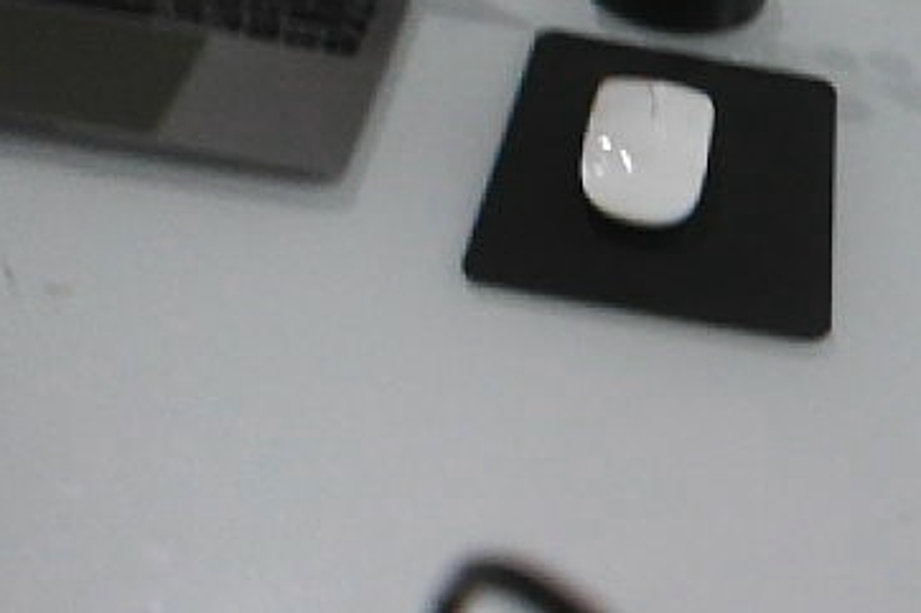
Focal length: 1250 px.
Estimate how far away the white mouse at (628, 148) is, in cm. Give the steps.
Real size ≈ 5.9 cm
Opposite edges: (583, 141), (706, 162)
Size in the image = √((706 - 583)² + (162 - 141)²) = 125 px
Distance from the camera = focal length · real size / size in the image = 1250 · 5.9 / 125 = 59.0 cm
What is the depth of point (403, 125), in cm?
62.0
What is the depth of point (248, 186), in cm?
57.1
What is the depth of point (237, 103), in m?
0.60
